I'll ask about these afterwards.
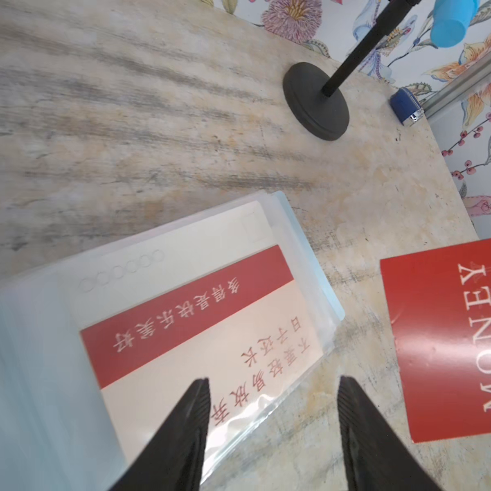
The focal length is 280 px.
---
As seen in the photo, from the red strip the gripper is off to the right.
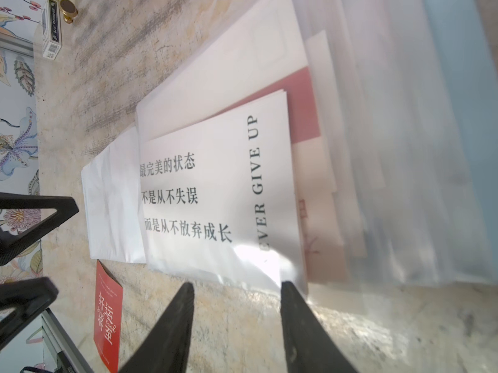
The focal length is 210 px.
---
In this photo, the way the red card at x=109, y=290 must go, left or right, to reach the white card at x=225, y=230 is right.
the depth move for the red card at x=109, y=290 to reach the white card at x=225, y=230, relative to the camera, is closer
